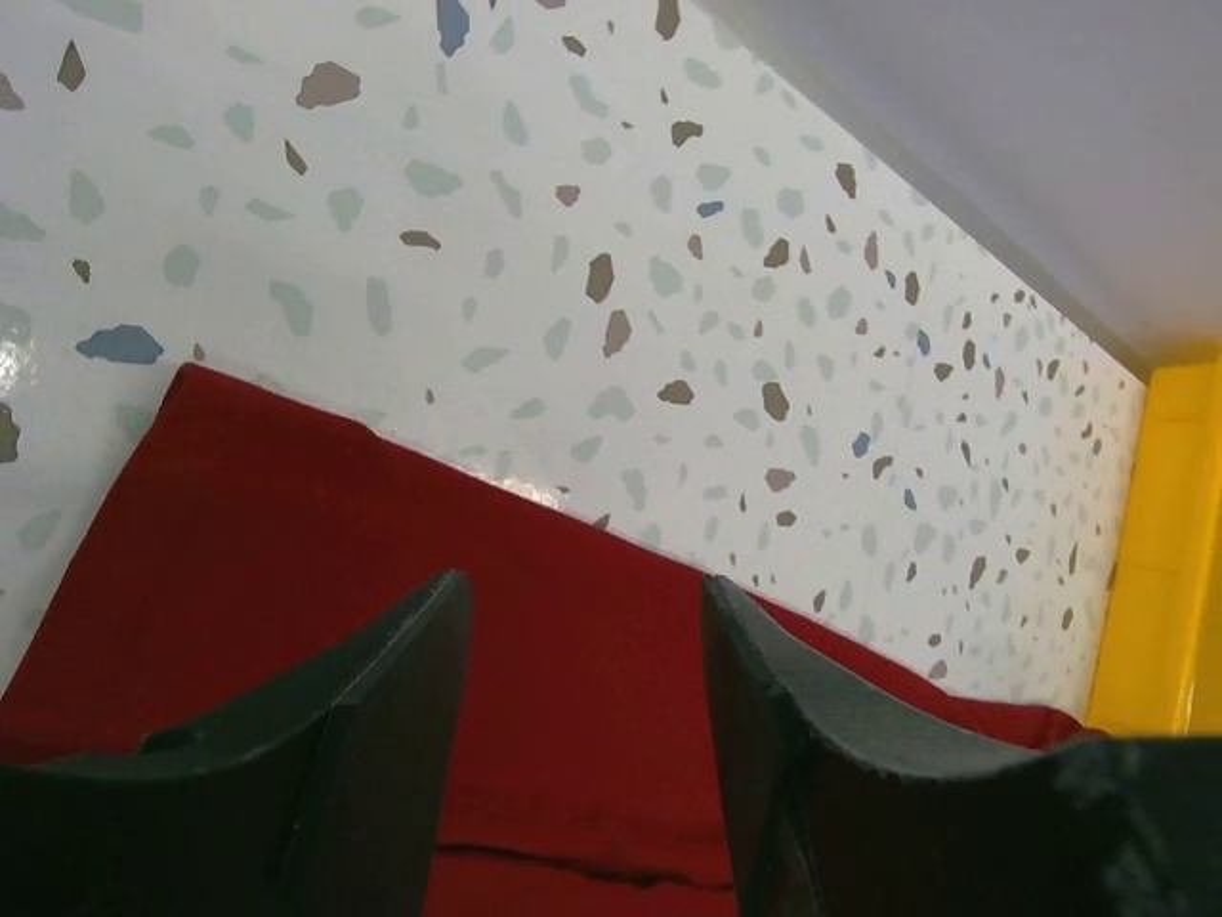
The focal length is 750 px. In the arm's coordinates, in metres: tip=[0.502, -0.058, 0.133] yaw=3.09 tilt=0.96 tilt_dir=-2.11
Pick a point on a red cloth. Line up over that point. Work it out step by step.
Red cloth: pixel (260, 526)
Where the gripper would land: (390, 526)
Error right in the picture ~ -0.040 m
Error up in the picture ~ 0.002 m
Picture right, in the arm's axes = (cos(yaw), sin(yaw)) = (cos(3.09), sin(3.09)) = (-0.999, 0.052)
Picture up, in the arm's axes = (-sin(yaw), cos(yaw)) = (-0.052, -0.999)
Move = error right * picture right + error up * picture up = -0.040 * (-0.999, 0.052) + 0.002 * (-0.052, -0.999) = (0.040, -0.004) m
New position = tip + move = (0.502, -0.058) + (0.040, -0.004) = (0.542, -0.062) m
Length of the move = sqrt(0.040**2 + (-0.004)**2) = 0.040 m
Lined up already (within 0.02 m)? 0.040 >= 0.02, so no
